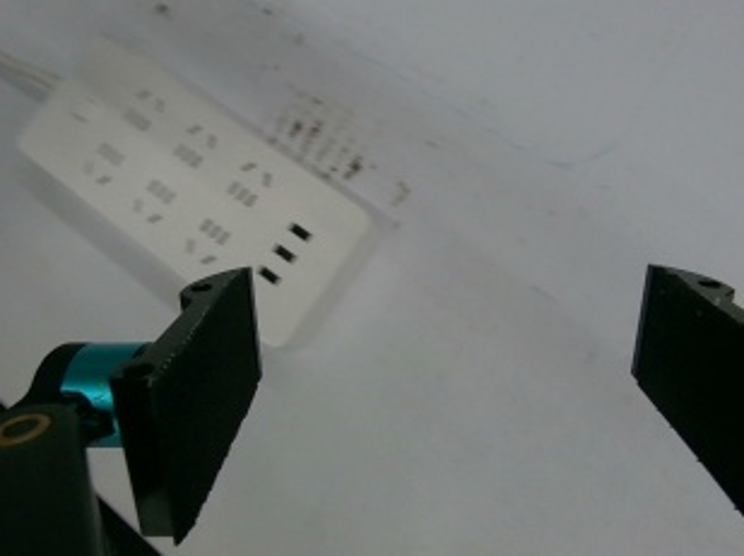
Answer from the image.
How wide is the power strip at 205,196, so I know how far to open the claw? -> about 3.4 inches
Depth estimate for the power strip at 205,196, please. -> about 11.4 inches
